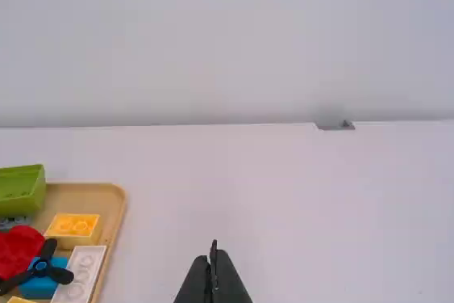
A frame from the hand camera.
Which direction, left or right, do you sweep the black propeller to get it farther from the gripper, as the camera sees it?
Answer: left
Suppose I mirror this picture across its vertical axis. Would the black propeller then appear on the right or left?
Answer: right
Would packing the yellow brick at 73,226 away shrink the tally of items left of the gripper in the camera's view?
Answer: yes
